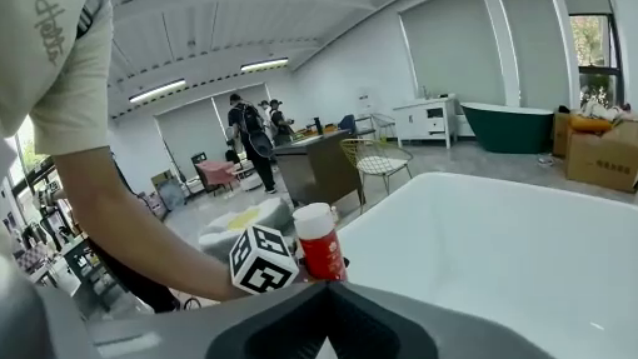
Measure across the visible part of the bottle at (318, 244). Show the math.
Real size ≈ 5.3 cm
Edge pixels: (302, 248), (338, 240)
Apparent size = sqrt((338 - 302)^2 + (248 - 240)^2) = 37 px
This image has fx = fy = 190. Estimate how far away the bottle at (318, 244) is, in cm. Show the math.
Depth = focal length * real size / apparent size = 190 * 5.3 / 37 = 27.2 cm
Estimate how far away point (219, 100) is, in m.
4.41
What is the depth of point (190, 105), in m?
4.05
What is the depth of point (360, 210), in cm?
174.4
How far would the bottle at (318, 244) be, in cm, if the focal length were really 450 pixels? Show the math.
Depth = focal length * real size / apparent size = 450 * 5.3 / 37 = 64.5 cm
